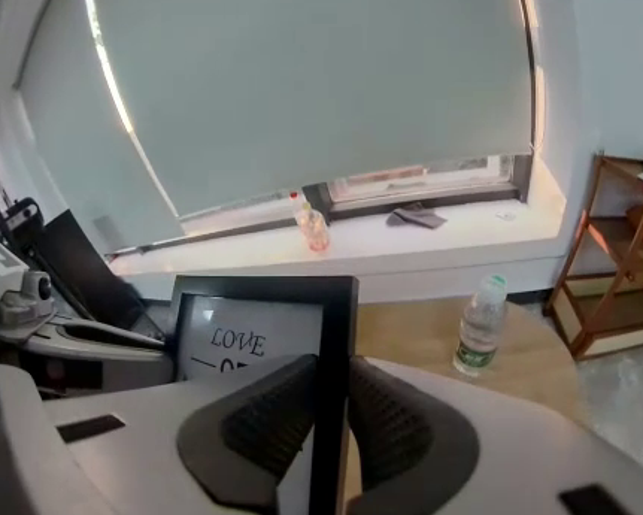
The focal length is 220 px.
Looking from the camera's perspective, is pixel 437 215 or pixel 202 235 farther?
pixel 202 235

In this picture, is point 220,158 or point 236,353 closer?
point 236,353

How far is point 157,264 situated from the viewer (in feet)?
4.940

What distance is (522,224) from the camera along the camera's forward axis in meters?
0.774

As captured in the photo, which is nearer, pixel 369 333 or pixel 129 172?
pixel 369 333

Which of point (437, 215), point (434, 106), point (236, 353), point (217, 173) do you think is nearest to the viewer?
point (236, 353)

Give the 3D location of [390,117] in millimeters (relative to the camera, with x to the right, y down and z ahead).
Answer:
(266, -545, 765)

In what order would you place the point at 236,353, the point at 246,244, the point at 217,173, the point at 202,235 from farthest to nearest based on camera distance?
the point at 202,235 → the point at 246,244 → the point at 217,173 → the point at 236,353

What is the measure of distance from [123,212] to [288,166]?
5.261ft

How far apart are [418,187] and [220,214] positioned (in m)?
1.251

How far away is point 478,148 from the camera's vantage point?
75.2cm

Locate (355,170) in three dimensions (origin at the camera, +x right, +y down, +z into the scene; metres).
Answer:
(0.149, -0.377, 0.936)

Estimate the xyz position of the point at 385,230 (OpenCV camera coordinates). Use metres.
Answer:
(0.294, -0.122, 1.006)

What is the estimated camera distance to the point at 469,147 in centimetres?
75.9

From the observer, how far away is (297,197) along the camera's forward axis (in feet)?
3.241

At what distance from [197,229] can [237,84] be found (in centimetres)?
104.7

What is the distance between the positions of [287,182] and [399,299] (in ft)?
2.509

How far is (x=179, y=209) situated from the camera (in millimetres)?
1340

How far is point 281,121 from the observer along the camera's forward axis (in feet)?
2.842

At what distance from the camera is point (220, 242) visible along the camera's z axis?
1.421 metres

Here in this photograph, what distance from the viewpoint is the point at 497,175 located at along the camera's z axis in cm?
98.3

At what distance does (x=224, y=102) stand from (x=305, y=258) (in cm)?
81.0

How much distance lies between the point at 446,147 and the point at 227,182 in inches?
42.25
